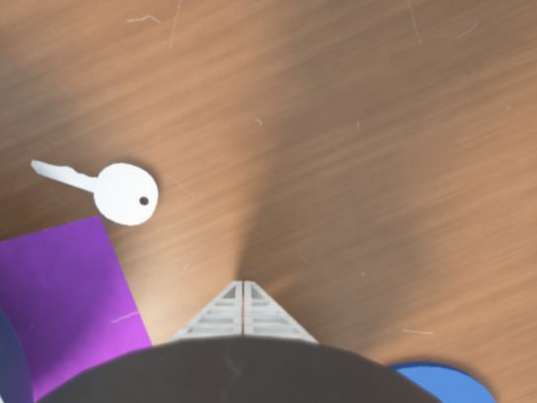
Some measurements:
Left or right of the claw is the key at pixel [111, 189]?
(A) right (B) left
B
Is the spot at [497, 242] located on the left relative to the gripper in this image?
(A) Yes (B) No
B
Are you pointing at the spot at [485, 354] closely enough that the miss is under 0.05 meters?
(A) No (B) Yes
A
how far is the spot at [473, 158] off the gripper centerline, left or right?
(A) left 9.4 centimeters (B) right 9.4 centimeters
B
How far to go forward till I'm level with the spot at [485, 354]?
0.9 centimeters
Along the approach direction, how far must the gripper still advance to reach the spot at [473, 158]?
0.5 centimeters
